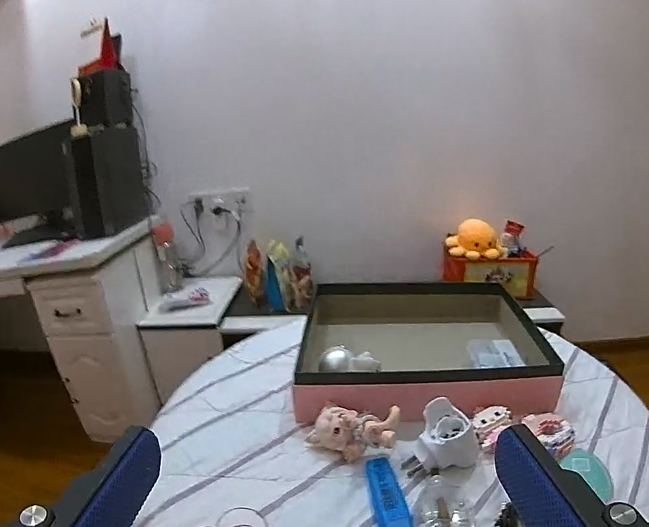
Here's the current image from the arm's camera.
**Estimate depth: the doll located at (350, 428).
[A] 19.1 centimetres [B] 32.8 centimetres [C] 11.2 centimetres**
[B]

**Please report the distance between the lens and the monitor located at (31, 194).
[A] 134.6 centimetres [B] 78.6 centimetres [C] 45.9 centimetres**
[A]

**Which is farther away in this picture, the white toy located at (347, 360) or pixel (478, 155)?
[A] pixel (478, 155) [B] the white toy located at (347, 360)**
[A]

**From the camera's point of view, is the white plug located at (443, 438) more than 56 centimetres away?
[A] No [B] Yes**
[A]

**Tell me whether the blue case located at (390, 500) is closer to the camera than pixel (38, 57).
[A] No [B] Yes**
[B]

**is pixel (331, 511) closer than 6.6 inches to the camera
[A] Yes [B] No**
[B]

